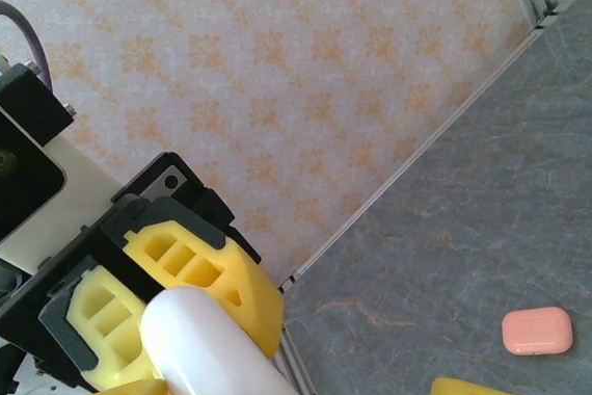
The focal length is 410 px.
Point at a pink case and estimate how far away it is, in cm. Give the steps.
Location: (537, 331)
Endpoints: (534, 308), (540, 355)
Span in the image = sqrt((540 - 534)^2 + (355 - 308)^2) = 47 px
Actual span ≈ 4.4 cm
Distance from the camera = focal length * actual span / span in the image = 410 * 4.4 / 47 = 38.4 cm
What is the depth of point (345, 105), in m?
0.698
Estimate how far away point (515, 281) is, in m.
0.445
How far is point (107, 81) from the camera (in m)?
0.573
